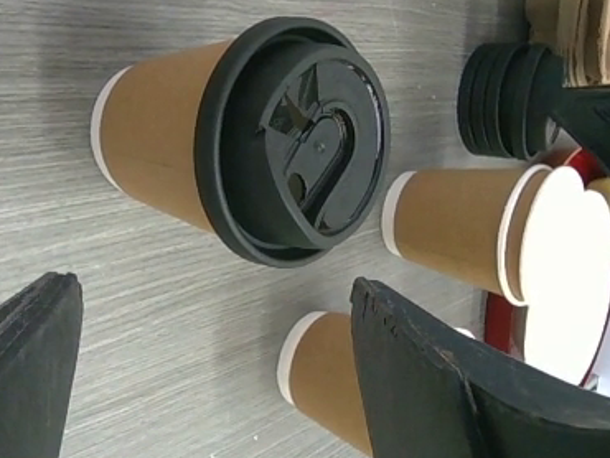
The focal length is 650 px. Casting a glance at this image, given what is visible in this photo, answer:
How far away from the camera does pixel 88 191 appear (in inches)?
10.69

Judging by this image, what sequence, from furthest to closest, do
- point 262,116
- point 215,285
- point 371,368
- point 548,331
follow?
point 548,331, point 215,285, point 262,116, point 371,368

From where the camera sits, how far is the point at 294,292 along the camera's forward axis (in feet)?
1.287

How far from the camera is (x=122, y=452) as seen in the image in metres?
0.311

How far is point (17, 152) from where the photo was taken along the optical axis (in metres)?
0.243

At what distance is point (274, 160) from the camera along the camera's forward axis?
0.664 ft

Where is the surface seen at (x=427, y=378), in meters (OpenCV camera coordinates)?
(0.018, 0.022, 0.098)

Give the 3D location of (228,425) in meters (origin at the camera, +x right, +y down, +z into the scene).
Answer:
(-0.044, 0.111, 0.366)

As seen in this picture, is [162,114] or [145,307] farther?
[145,307]

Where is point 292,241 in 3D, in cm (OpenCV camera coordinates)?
(-0.5, 0.4, 21.8)

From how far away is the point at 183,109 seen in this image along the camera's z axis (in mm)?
210

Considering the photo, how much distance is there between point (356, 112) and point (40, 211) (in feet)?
0.437

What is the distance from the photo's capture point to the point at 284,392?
15.51 inches

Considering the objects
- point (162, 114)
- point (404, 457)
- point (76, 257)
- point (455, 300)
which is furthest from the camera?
point (455, 300)

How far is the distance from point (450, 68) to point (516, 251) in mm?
171

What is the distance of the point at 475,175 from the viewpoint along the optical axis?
16.60 inches

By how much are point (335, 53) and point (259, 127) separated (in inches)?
1.61

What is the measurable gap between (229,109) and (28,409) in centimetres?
11.8

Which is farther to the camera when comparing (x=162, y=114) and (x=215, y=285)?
(x=215, y=285)

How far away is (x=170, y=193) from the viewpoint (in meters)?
0.227

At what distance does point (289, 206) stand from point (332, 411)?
18.8 cm

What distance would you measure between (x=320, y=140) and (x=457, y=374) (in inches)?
5.63

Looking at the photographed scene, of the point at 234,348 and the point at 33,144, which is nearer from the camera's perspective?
the point at 33,144
